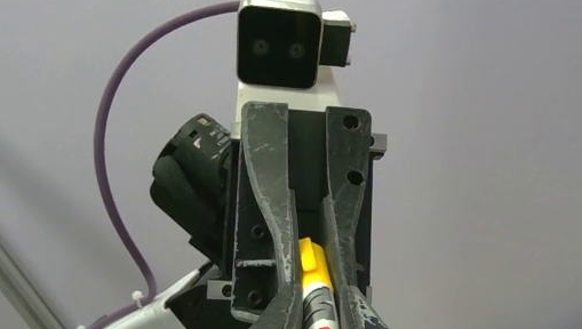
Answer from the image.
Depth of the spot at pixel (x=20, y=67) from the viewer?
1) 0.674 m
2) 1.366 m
1
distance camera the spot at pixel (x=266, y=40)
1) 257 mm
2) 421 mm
1
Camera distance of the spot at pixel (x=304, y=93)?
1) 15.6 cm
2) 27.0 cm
2
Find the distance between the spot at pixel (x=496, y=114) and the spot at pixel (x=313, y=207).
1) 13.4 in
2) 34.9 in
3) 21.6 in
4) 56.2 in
3
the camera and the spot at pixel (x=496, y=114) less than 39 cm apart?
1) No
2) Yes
1
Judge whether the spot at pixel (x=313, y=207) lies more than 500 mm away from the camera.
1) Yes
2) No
2
